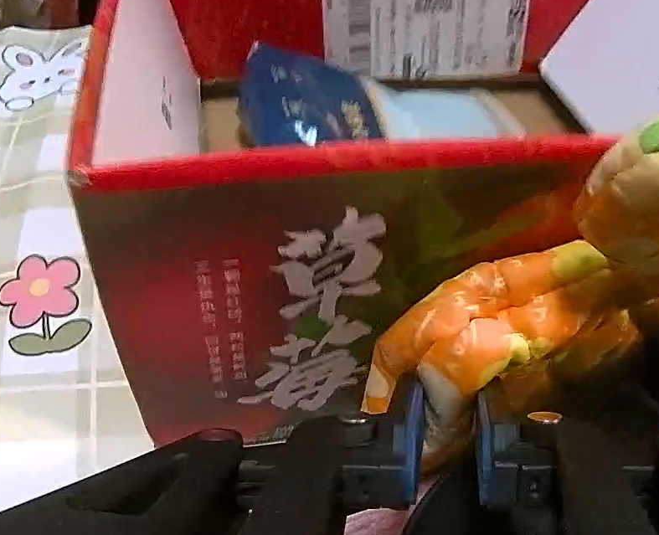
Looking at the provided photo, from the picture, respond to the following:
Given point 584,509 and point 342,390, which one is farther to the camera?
point 342,390

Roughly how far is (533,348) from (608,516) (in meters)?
0.085

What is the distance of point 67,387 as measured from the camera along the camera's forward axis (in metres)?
0.236

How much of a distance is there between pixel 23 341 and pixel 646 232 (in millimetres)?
241

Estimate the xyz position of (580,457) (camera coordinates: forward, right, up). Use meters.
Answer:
(0.086, 0.037, -0.029)

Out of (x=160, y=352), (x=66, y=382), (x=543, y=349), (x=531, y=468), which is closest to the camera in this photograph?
(x=531, y=468)

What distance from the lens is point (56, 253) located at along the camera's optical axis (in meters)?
0.282

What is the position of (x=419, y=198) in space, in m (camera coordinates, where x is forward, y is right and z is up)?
(0.150, 0.022, 0.017)

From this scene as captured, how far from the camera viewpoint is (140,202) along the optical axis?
13.4cm

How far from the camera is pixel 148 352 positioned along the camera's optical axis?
17.3cm

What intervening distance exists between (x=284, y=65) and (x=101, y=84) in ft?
0.534

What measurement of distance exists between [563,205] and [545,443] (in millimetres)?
84

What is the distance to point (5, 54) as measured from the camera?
405 mm

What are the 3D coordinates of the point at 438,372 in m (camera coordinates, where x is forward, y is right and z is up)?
(0.148, 0.026, -0.025)

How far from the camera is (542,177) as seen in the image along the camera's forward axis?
0.154 m

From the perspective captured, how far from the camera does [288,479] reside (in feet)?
0.284

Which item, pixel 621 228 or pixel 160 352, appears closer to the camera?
pixel 621 228

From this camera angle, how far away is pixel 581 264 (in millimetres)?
160

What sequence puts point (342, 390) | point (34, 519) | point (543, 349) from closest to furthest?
1. point (34, 519)
2. point (543, 349)
3. point (342, 390)

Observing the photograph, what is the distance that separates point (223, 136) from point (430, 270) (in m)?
0.200

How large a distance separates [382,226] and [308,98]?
0.158 metres

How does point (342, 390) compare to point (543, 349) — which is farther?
point (342, 390)

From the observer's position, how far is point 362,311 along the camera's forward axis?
0.178 metres
